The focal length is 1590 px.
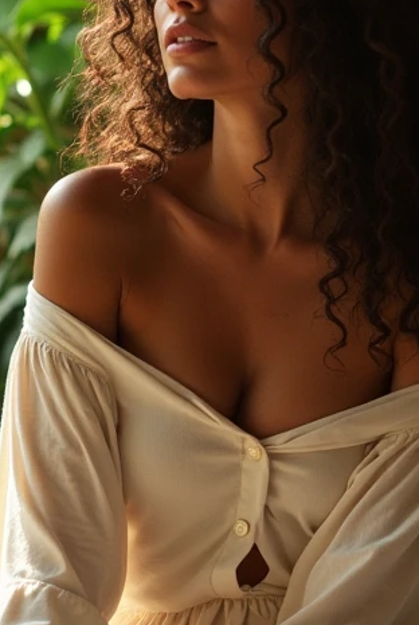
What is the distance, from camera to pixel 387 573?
1.57 metres

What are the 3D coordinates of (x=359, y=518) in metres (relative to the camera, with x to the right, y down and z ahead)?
(0.15, 0.21, 1.60)

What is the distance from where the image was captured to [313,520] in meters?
1.65

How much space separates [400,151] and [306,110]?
0.11 m

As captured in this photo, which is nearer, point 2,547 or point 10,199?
point 2,547

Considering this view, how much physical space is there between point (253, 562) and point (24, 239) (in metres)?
1.01

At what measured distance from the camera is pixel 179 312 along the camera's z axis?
1702mm

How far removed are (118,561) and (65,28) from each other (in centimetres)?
146

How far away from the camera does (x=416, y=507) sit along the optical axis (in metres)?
1.60

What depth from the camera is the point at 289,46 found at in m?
1.65

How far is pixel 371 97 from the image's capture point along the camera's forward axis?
1686 mm

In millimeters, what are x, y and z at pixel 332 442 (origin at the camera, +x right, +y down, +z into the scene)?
(126, 134, 1631)

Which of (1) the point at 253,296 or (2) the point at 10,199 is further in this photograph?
(2) the point at 10,199

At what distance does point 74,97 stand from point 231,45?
1.12 m

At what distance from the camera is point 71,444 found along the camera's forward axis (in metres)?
1.63

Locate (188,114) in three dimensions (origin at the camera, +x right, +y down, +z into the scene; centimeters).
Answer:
(-2, -23, 187)

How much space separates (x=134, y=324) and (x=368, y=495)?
31 centimetres

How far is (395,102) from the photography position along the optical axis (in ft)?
5.45

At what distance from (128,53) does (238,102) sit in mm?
258

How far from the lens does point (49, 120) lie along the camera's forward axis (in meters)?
2.65

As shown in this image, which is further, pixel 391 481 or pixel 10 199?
pixel 10 199
